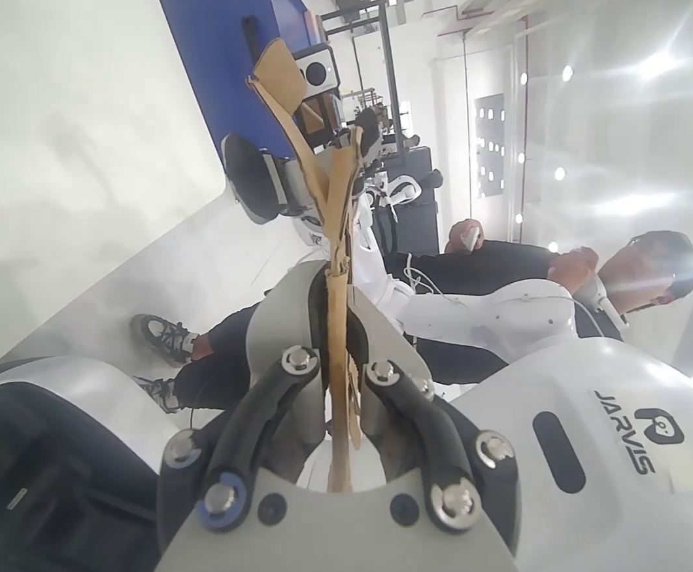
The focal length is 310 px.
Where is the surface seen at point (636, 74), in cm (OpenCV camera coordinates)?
(374.1, -273.0, 375.4)

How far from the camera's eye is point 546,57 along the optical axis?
515.5cm

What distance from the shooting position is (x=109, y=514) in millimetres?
604

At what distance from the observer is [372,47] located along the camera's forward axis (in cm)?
528.7

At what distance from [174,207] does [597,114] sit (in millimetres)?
6107

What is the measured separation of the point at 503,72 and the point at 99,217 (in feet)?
25.798

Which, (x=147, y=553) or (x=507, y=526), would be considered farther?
(x=147, y=553)

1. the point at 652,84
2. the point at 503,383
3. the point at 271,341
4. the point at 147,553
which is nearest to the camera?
the point at 271,341

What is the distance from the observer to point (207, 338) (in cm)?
120.2

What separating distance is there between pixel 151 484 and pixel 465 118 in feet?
24.734

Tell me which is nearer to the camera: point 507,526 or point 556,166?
point 507,526

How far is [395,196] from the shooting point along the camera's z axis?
316.1 cm

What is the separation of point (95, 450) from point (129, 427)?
7.6cm

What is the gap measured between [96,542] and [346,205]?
0.851 metres

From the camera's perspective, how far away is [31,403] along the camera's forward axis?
54.2 centimetres

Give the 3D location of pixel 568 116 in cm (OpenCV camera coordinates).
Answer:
(362.7, -277.2, 498.4)

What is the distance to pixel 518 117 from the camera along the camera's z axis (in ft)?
20.063

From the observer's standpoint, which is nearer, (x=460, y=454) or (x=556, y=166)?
(x=460, y=454)

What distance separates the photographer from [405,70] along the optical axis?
6.217 metres

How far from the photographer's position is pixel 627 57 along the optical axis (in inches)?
149.46

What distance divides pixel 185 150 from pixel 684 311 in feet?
18.029

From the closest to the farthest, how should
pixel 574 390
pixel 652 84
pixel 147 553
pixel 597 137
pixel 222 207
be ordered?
pixel 574 390, pixel 147 553, pixel 222 207, pixel 652 84, pixel 597 137

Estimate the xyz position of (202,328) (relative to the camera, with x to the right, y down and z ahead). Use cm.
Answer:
(-69.0, 20.3, 148.0)
